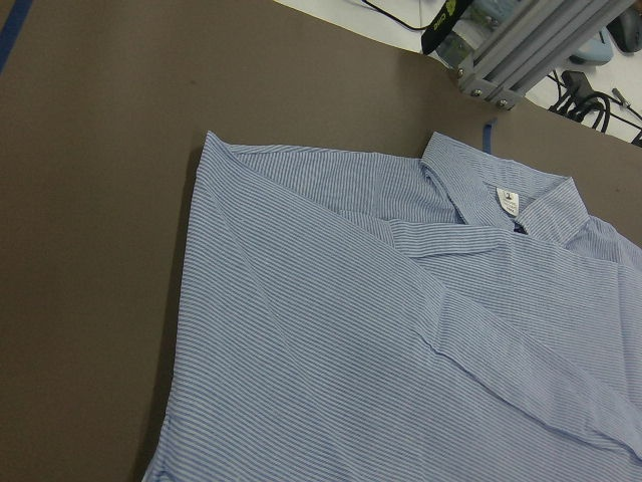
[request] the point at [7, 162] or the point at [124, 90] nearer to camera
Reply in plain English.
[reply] The point at [7, 162], by the look of it.
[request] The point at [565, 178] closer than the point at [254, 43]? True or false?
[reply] false
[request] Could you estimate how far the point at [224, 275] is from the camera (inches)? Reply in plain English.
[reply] 11.8 inches from the camera.
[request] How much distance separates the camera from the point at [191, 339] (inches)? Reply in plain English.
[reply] The camera is 10.9 inches from the point at [191, 339].
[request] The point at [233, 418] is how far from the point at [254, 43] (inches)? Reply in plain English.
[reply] It's about 11.6 inches.
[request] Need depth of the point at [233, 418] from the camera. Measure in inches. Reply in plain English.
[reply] I'd estimate 10.6 inches.
